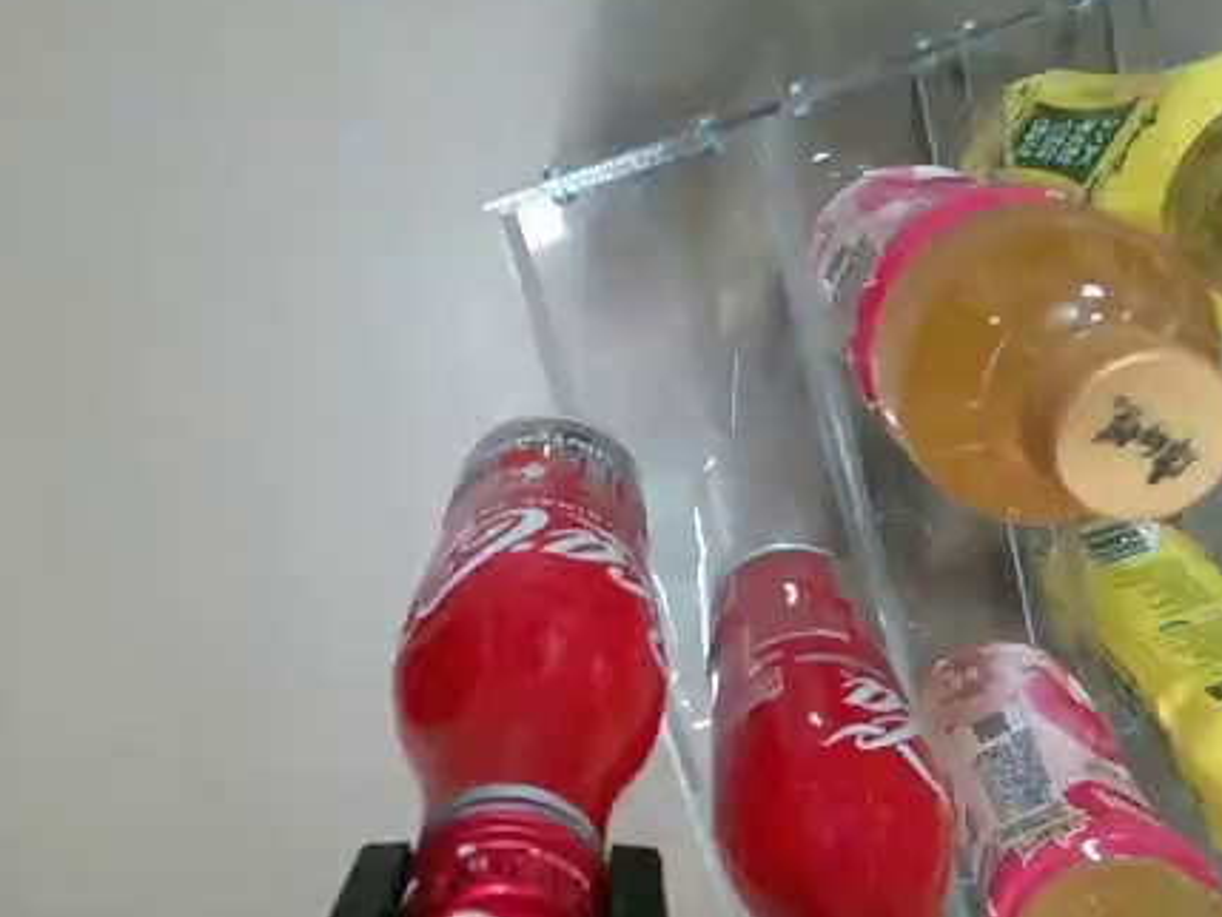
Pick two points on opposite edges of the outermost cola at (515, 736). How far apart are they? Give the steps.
Physical span ≈ 4.3 cm
Opposite edges: (400, 736), (656, 736)
Span in pixels = 656 − 400 = 256 px
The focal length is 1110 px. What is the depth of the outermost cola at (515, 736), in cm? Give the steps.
Distance from the camera = focal length × physical span ÷ span in pixels = 1110 × 4.3 ÷ 256 = 18.6 cm
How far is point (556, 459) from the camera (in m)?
0.251
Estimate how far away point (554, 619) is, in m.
0.190
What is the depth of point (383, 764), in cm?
56.6
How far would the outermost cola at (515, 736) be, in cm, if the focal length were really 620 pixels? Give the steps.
Distance from the camera = focal length × physical span ÷ span in pixels = 620 × 4.3 ÷ 256 = 10.4 cm
